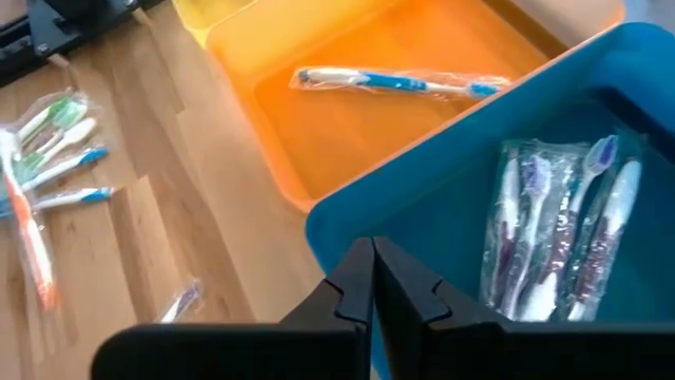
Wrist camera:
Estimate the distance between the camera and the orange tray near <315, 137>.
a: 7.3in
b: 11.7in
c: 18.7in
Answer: b
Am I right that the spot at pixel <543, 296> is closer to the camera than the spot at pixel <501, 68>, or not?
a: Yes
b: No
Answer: a
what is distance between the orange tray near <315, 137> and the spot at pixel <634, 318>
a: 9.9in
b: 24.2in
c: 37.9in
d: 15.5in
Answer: a
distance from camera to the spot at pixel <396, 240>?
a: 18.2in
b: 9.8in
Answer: b
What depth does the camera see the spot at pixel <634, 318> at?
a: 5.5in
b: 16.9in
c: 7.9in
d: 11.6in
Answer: c
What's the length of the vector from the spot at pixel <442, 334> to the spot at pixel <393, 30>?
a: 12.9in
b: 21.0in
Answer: a
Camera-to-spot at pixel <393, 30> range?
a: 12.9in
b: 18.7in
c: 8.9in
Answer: a
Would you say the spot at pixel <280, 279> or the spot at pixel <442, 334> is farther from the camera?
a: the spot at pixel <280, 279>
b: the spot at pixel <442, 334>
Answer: a
